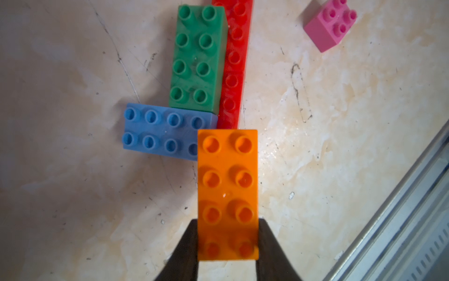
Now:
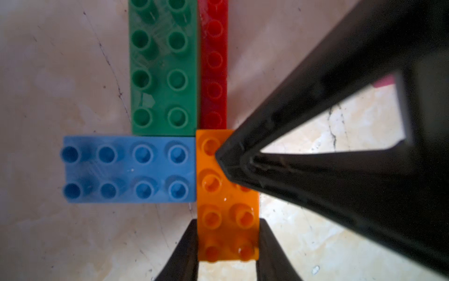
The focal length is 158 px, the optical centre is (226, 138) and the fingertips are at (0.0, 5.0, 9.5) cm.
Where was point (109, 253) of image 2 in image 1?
[120, 204]
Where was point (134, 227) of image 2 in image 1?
[142, 177]
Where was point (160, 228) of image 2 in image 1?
[166, 176]
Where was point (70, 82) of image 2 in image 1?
[68, 48]
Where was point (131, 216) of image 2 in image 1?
[138, 167]
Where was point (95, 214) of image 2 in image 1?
[103, 169]
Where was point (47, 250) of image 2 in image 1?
[57, 209]
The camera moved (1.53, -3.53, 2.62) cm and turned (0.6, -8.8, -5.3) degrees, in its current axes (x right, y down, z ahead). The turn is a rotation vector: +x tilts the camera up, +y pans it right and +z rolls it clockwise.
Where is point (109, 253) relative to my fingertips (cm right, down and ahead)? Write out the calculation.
Match in image 1: (120, 204)
Lens distortion: small
Without the rotation = (120, 204) rotated by (-0.6, 8.8, 5.3) degrees = (147, 192)
Shift in y = 192 − 253 = -61 px
Pixels from centre = 192 − 138 = 54 px
Depth = (focal length × move down − pixels from centre × move ahead) / shift = (158 × (-3.53) − 54 × 2.62) / (-61) = (-557.74 − 141.48) / (-61) = -699.22 / (-61) = 11.5 cm
Right of the camera ≈ -8.6 cm
Down from the camera ≈ 7.9 cm
Offset = (right, down, depth) − fingertips = (-8.6, 7.9, 11.5) − (0.0, 5.0, 9.5) = (-8.6, 2.9, 2.0) cm
Is that point where the fingertips would close? no
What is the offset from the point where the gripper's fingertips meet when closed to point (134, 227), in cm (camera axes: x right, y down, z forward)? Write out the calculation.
Match in image 1: (142, 177)
Lens distortion: small
Without the rotation = (142, 177) rotated by (-0.6, 8.8, 5.3) degrees = (168, 170)
Shift in y = 170 − 227 = -57 px
Pixels from centre = 170 − 138 = 32 px
Depth = (focal length × move down − pixels from centre × move ahead) / shift = (158 × (-3.53) − 32 × 2.62) / (-57) = (-557.74 − 83.84) / (-57) = -641.58 / (-57) = 11.3 cm
Right of the camera ≈ -6.6 cm
Down from the camera ≈ 5.9 cm
Offset = (right, down, depth) − fingertips = (-6.6, 5.9, 11.3) − (0.0, 5.0, 9.5) = (-6.6, 0.9, 1.8) cm
Is that point where the fingertips would close? no
